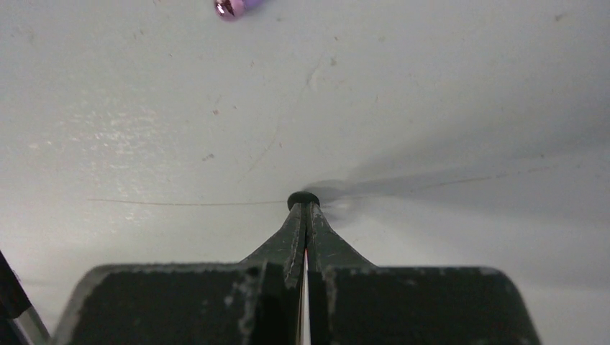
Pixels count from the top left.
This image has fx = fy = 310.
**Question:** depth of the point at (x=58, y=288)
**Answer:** 24.0 centimeters.

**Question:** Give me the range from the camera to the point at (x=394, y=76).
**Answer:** 13.8 centimeters.

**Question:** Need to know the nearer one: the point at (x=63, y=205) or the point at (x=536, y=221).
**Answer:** The point at (x=536, y=221).

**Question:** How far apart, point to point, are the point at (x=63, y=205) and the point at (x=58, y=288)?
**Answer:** 8.6 centimeters.

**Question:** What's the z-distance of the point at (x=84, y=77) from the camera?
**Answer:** 16.2 centimeters.

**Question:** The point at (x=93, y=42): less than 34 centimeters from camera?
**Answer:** Yes.

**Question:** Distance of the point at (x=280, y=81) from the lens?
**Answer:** 14.7 centimeters.

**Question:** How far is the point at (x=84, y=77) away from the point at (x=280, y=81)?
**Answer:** 10.6 centimeters.

